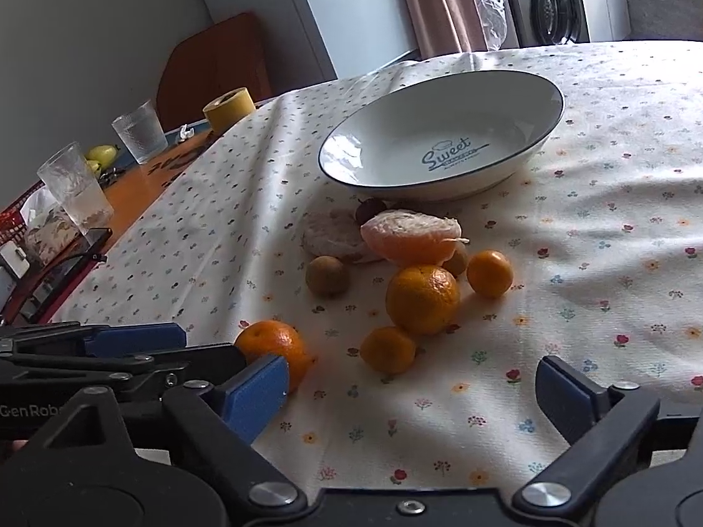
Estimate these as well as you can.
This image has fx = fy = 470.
> Could you tell me the width of the small orange?
2.6 cm.
> Find the depth of the empty white bowl.
43.1 cm.
> Ranking the mandarin and the yellow tape roll by distance from the camera, which comes out farther?
The yellow tape roll.
> Which is the closer of the two, the brown round fruit or the small orange?
The small orange.
